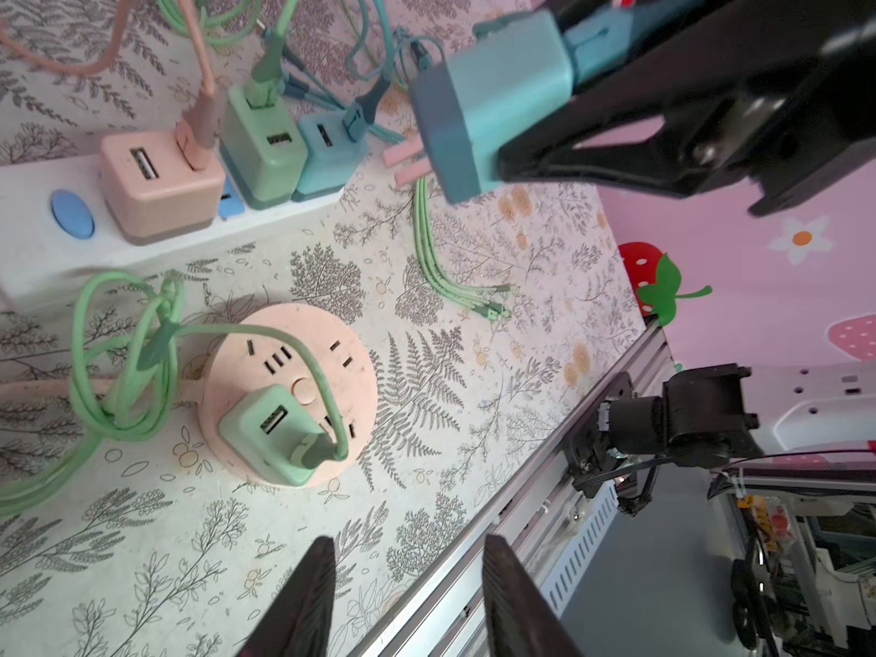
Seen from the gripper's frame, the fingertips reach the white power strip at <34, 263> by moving six inches to the left, two inches up and four inches forward.
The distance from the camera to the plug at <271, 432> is six inches.
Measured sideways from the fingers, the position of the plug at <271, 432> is two inches to the left.
